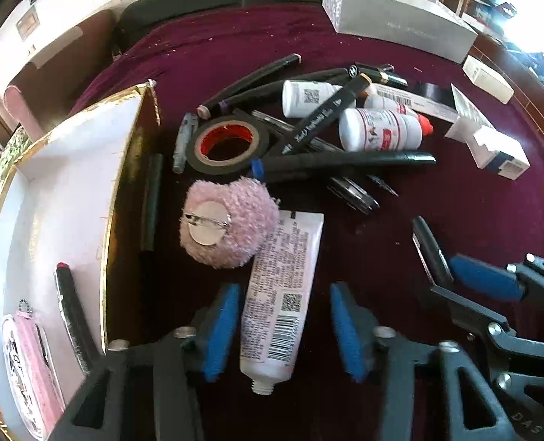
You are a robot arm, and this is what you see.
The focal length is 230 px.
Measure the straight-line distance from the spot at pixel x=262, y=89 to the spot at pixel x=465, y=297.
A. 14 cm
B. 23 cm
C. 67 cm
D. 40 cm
B
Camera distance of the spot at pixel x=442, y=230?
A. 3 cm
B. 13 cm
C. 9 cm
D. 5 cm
B
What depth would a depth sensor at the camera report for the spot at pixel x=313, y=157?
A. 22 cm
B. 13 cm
B
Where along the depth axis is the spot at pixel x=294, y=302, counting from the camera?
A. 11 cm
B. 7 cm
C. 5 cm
A
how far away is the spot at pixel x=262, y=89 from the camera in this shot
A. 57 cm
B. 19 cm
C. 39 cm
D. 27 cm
B
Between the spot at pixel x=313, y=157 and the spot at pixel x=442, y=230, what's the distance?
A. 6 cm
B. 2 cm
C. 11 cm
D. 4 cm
C
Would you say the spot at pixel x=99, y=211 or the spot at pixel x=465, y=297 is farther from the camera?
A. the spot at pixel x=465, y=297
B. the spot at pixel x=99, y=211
B
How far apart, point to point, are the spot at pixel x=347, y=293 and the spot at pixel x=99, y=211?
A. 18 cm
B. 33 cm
A
